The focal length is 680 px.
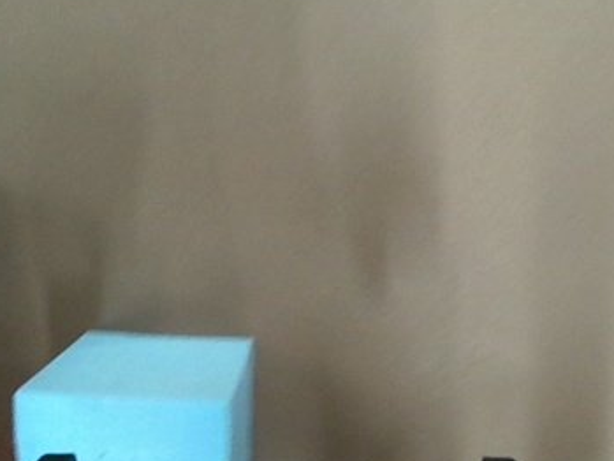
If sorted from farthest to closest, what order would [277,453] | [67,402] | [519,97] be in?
[277,453]
[519,97]
[67,402]

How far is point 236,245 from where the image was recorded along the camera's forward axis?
0.240 metres

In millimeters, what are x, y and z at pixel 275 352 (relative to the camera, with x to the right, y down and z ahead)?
(-11, 44, 245)

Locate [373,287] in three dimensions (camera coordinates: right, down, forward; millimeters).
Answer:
(24, 20, 241)

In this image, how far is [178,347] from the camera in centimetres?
23.2

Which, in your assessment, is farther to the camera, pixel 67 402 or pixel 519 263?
pixel 519 263

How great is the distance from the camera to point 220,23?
23.0cm

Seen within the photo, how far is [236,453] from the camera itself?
20.6 cm

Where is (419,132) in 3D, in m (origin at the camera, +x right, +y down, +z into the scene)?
(0.039, -0.033, 0.233)

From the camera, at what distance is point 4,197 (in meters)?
0.241

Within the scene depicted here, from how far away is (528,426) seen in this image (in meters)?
0.246

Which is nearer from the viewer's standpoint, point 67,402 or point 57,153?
point 67,402

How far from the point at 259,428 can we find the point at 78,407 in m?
0.084

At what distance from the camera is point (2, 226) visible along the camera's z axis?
242 millimetres

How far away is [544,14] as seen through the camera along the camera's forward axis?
22.6cm

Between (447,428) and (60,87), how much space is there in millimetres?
183

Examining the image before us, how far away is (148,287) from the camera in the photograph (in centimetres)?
24.4

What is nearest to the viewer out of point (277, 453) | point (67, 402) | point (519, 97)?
point (67, 402)

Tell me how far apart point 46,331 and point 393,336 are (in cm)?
12.5

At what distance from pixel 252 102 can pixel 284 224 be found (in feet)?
0.141

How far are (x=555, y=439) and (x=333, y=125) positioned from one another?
0.140 meters

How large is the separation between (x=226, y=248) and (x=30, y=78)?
88 mm

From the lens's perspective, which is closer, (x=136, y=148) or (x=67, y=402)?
(x=67, y=402)
